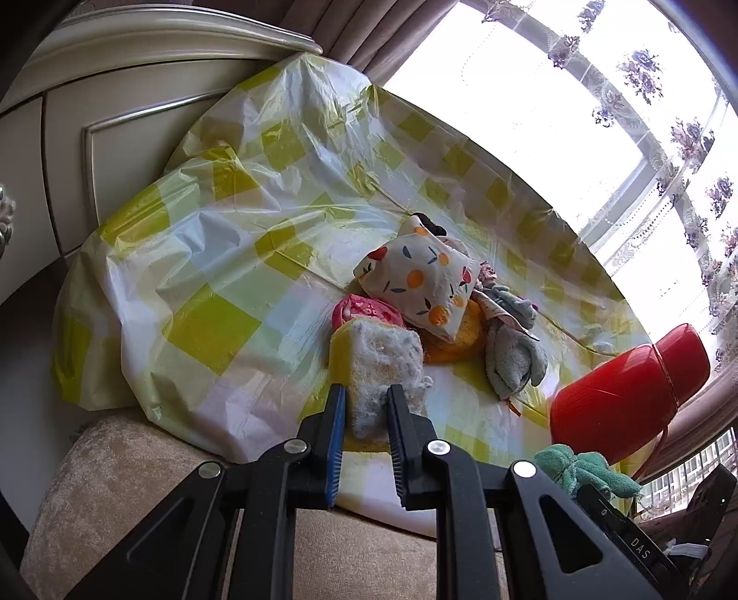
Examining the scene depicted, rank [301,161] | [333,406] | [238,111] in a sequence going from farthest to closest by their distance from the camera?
[301,161]
[238,111]
[333,406]

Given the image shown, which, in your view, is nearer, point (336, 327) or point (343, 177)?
point (336, 327)

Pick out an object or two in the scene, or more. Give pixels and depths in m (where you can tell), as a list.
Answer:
- bright window [517,138]
- cream panelled cabinet [116,133]
- table [194,295]: 0.183 m
- beige upholstered seat [116,471]

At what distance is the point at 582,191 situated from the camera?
52.8 centimetres

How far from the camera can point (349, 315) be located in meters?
0.216

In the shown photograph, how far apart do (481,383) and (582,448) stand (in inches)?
6.54

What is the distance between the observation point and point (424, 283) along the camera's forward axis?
251 millimetres

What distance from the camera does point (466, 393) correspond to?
0.256m

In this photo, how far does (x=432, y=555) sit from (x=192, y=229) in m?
0.300

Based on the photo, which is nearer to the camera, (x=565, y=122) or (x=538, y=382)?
(x=538, y=382)

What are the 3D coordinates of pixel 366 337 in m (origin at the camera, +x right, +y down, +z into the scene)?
(0.002, 0.009, 0.133)

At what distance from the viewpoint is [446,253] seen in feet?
0.872

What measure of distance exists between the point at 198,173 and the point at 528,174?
71.4cm

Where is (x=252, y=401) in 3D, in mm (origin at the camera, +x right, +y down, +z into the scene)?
(-70, 52, 164)

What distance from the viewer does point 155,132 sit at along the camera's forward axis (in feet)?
0.520

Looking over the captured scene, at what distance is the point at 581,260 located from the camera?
52.6cm

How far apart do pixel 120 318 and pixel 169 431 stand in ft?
0.242

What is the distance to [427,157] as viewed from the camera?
0.487 meters
